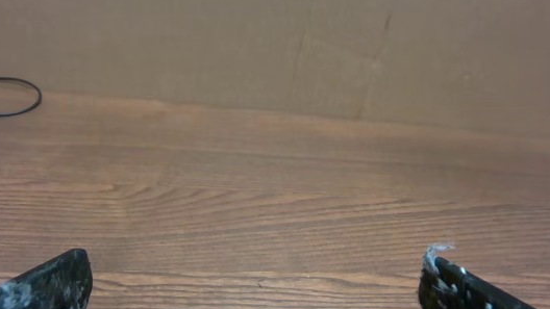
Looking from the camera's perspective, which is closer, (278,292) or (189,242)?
(278,292)

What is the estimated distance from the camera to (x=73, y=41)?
1.714 ft

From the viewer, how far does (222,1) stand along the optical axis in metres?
0.530

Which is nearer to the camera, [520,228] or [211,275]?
[211,275]

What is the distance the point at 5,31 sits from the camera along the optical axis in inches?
19.69

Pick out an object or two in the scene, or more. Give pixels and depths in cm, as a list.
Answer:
- cardboard wall (344, 34): 58.9 cm

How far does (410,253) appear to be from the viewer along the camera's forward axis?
0.364 metres

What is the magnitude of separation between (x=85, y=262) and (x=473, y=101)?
2.522 ft

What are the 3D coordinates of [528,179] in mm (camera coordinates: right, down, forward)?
(414, 41, 566)

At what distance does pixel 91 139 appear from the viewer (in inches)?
17.60

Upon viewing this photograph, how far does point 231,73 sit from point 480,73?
1.581 ft

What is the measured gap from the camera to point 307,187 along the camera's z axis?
1.433 feet

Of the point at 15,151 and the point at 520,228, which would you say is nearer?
the point at 15,151

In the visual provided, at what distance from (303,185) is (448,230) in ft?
0.586

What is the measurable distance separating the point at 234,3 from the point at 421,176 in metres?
0.394

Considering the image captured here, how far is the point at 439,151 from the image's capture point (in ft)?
1.972

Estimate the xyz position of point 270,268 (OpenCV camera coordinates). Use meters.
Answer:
(-0.005, 0.106, 0.313)

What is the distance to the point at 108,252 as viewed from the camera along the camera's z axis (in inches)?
11.60
